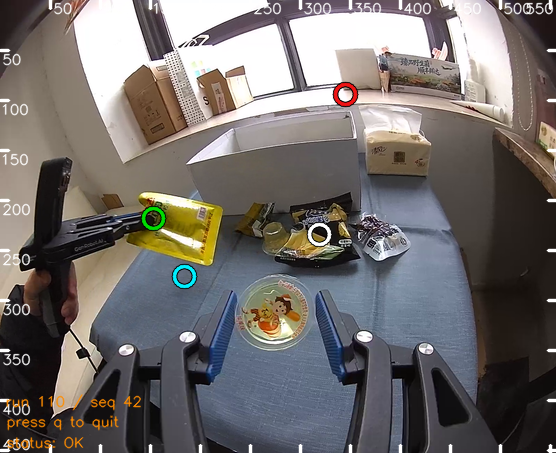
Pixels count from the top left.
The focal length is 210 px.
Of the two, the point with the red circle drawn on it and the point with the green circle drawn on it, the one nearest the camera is the point with the green circle drawn on it.
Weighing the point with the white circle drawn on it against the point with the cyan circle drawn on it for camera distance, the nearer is the point with the white circle drawn on it.
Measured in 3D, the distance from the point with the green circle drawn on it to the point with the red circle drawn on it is 66.2 cm.
